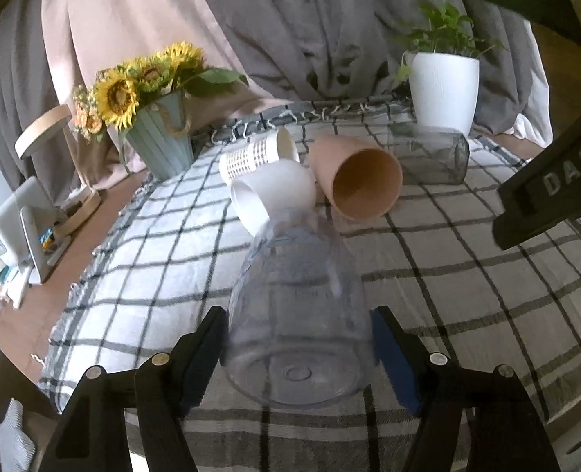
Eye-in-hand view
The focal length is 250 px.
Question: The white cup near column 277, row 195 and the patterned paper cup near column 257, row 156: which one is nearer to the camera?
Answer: the white cup

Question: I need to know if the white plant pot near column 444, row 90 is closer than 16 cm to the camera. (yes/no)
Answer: no

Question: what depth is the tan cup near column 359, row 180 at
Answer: 25.9 cm

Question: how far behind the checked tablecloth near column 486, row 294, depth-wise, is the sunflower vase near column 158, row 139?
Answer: 25.7 cm

